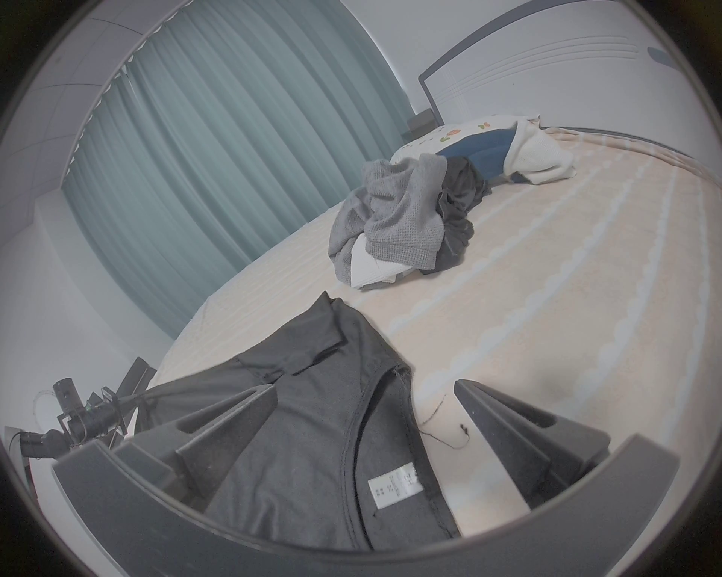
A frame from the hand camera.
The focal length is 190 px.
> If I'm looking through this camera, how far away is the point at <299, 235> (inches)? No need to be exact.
The point at <299, 235> appears at a camera distance of 36 inches.
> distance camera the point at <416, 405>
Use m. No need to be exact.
From where the picture was taken, the point at <416, 405> is about 0.13 meters away.
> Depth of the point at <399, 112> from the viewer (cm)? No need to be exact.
Relative to the camera, the point at <399, 112> sits at a depth of 112 centimeters.
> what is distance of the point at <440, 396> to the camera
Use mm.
Looking through the camera, the point at <440, 396> is about 128 millimeters away.
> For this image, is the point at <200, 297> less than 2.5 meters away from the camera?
yes
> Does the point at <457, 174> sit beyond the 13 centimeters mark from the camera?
yes
